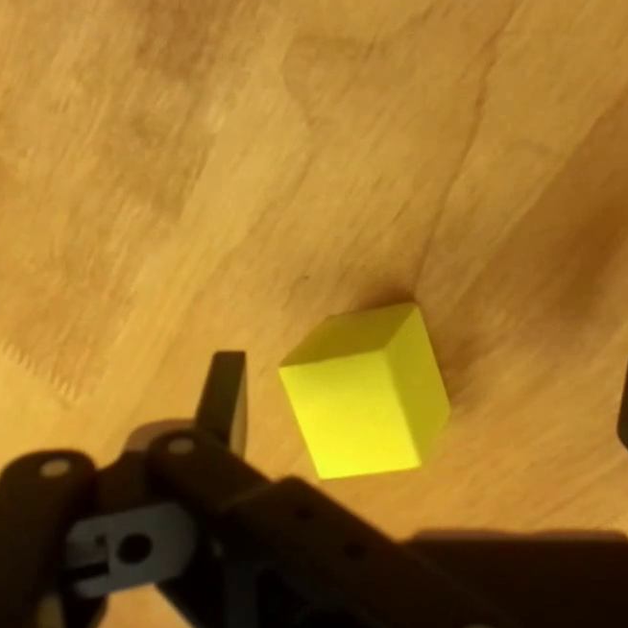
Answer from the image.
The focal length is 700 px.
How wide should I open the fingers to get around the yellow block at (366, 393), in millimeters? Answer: 41 mm
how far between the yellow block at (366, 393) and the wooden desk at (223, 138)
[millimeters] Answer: 77 mm
